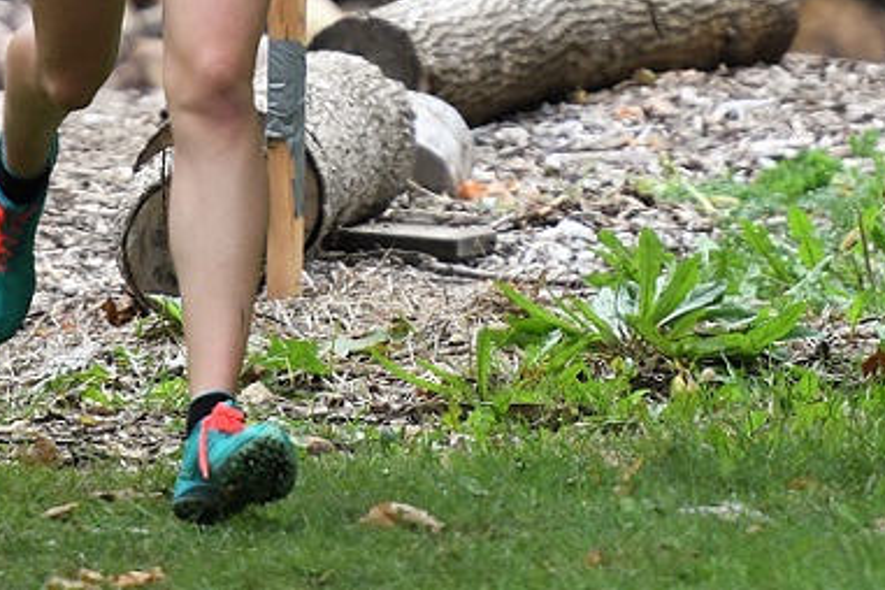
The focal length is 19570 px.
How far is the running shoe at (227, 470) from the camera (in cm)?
2095.0
